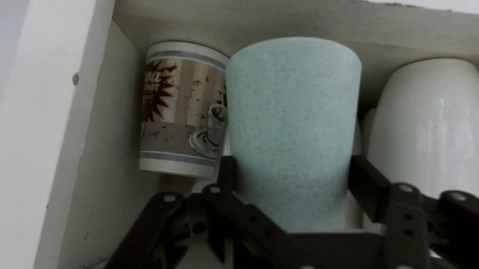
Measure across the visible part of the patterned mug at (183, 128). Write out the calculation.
Real size: about 11.3 cm
Edges: (180, 175), (189, 42)
Size in pixels = sqrt((189 - 180)^2 + (175 - 42)^2) = 133 px
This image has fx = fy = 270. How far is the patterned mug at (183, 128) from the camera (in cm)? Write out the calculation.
Distance from the camera = focal length * real size / size in pixels = 270 * 11.3 / 133 = 22.9 cm
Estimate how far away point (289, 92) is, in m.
0.139
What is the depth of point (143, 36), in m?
0.236
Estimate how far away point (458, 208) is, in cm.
10.7
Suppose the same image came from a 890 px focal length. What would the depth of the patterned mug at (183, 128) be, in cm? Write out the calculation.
Distance from the camera = focal length * real size / size in pixels = 890 * 11.3 / 133 = 75.6 cm
